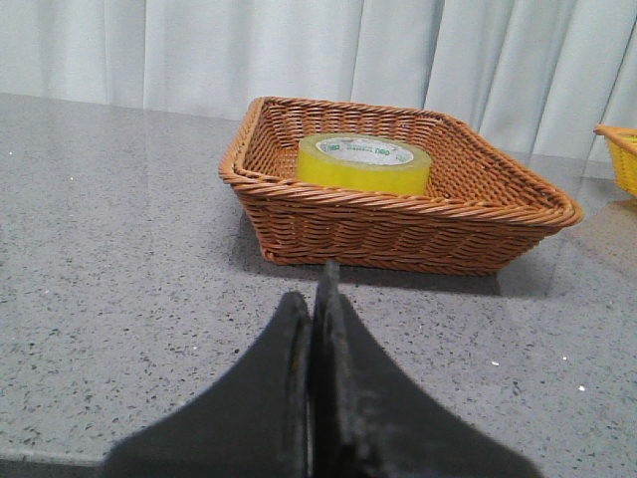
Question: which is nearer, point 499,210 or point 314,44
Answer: point 499,210

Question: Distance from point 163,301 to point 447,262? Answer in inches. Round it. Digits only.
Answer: 7

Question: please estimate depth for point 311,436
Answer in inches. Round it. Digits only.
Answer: 4

